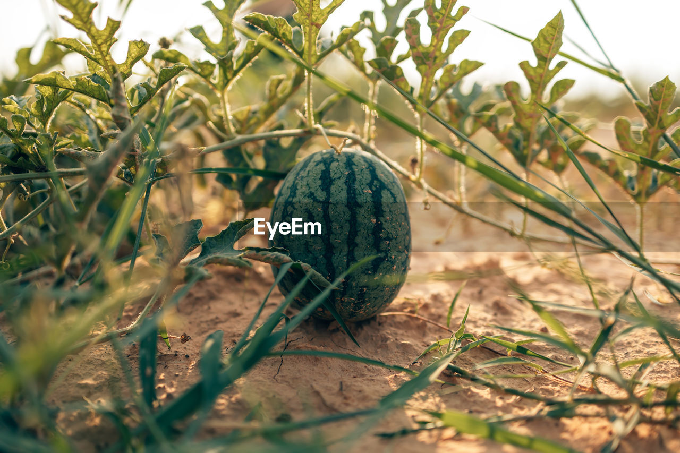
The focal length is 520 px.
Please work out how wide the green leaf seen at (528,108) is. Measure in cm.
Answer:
Somewhere near 9.5 centimetres.
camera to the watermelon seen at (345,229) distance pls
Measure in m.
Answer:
Looks like 0.534 metres.
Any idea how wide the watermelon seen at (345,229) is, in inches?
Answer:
Close to 5.8 inches.
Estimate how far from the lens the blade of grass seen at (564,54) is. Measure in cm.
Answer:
It's roughly 56.5 centimetres from the lens.
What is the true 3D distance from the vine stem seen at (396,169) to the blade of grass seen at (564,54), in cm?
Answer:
approx 22.7 centimetres
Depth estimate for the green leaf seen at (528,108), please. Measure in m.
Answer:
Around 0.635 metres.
